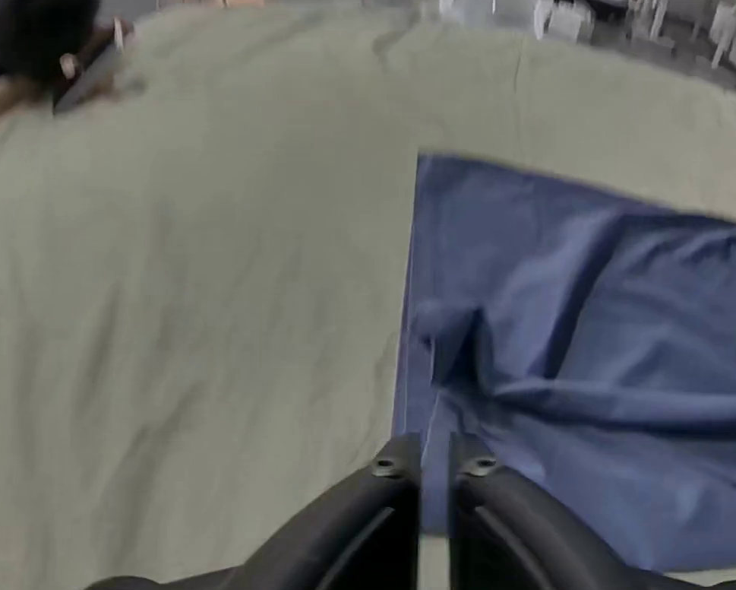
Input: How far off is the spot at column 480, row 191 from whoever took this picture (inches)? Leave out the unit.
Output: 13.6
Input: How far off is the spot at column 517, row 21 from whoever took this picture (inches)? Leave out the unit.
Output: 106.0
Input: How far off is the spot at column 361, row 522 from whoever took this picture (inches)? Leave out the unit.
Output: 3.0
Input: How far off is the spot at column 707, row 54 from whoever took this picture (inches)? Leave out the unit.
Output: 109.0
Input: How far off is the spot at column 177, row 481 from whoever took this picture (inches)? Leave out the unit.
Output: 7.6
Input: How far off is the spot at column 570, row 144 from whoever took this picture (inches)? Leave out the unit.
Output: 16.4
